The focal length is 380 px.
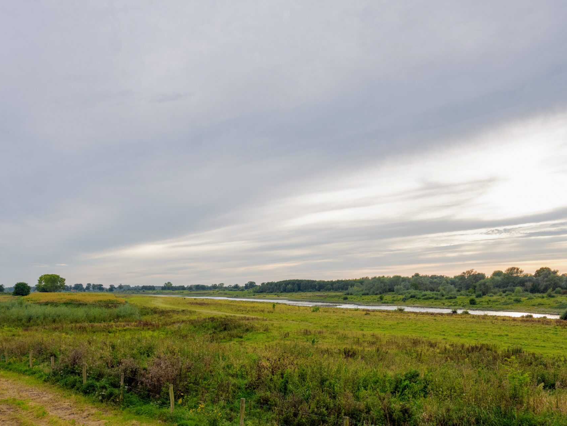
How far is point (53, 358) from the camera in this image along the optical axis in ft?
69.2

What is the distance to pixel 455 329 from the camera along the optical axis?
146 ft

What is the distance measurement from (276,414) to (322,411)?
5.46 feet

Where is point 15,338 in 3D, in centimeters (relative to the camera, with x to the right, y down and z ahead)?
(-2216, 1044, 3077)

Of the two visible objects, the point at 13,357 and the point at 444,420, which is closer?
the point at 444,420

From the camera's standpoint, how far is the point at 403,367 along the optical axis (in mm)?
19787

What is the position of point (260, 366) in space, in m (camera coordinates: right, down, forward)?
(-1.08, 7.19, 17.69)

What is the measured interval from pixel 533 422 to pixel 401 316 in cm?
5365

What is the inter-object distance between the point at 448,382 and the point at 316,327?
30125 mm

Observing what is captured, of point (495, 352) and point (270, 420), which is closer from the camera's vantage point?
point (270, 420)

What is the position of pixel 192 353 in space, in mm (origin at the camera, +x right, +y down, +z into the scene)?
(-4944, 7594, 20317)

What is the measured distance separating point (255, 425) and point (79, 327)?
3918cm

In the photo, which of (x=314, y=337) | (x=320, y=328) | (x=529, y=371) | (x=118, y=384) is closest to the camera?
(x=118, y=384)

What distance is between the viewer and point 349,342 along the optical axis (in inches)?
1245

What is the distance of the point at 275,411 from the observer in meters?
13.8

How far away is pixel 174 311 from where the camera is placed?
65.4 m

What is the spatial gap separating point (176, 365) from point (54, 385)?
7.00 metres

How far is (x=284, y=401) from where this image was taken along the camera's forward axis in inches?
565

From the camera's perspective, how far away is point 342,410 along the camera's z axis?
13.3m

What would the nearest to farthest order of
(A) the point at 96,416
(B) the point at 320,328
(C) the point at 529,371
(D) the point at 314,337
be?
(A) the point at 96,416, (C) the point at 529,371, (D) the point at 314,337, (B) the point at 320,328

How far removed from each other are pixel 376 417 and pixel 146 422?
8208 mm

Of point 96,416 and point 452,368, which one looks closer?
point 96,416

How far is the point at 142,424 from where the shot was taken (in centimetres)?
1363
